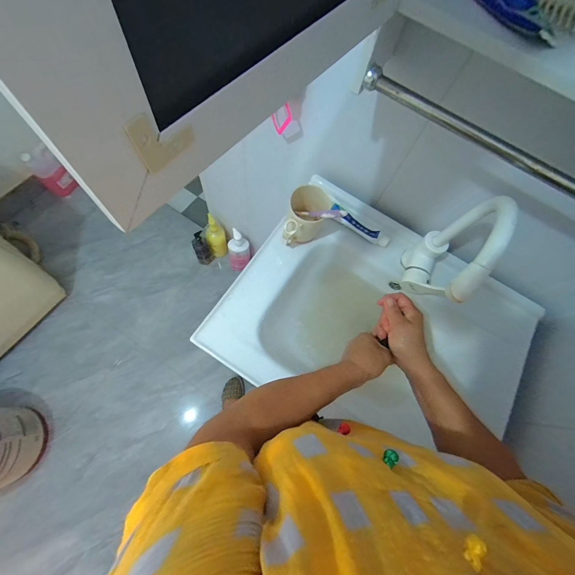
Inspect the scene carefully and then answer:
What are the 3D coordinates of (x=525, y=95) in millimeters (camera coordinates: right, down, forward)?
(272, -219, 329)

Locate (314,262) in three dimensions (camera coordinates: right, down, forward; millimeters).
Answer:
(63, -57, 661)

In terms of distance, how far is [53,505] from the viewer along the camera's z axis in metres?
1.020

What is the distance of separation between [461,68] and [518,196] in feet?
0.813

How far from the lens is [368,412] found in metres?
0.594

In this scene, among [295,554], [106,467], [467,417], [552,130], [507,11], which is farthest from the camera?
[106,467]

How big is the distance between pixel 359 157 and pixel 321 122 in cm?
10.9

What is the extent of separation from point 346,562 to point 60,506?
1.366m

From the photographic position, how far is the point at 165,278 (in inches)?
53.16

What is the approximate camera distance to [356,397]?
607 millimetres

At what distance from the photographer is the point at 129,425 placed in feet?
3.734

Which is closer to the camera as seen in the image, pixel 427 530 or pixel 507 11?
pixel 427 530

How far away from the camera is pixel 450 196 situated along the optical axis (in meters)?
0.614

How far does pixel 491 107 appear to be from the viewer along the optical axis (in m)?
0.391

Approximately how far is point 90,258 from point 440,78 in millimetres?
1494

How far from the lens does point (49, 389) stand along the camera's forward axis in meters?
1.171

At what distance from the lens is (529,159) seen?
36.4 centimetres

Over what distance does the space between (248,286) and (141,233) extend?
1.098m

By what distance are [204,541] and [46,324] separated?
144.8cm

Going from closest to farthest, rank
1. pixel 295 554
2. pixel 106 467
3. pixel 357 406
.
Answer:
pixel 295 554 → pixel 357 406 → pixel 106 467

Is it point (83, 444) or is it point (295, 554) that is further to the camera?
point (83, 444)

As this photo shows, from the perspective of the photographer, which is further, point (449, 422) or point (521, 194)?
point (521, 194)

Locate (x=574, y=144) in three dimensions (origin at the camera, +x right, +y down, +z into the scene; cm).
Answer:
(33.9, -16.9, 34.1)
